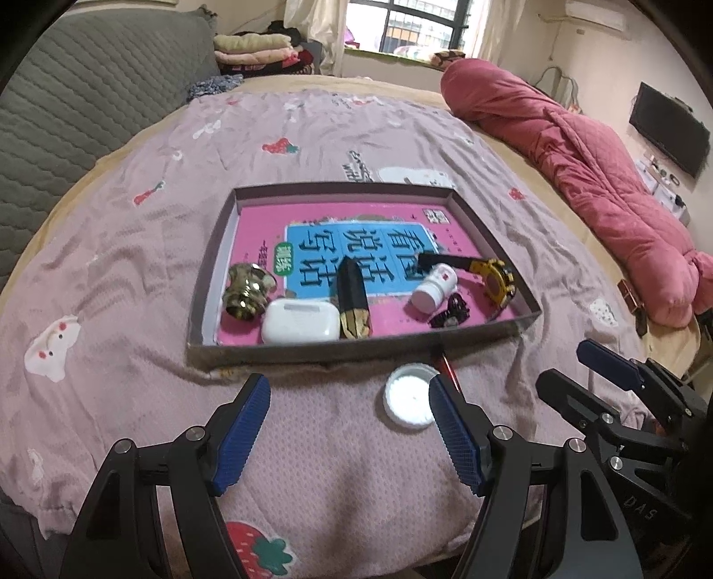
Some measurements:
farther of the spot at column 300, row 378 and the spot at column 535, row 107	the spot at column 535, row 107
front-most of the spot at column 232, row 235, the spot at column 156, row 329	the spot at column 156, row 329
measured distance the spot at column 232, row 235 to the spot at column 214, row 405	19.1 centimetres
depth to the spot at column 214, row 405	17.5 centimetres
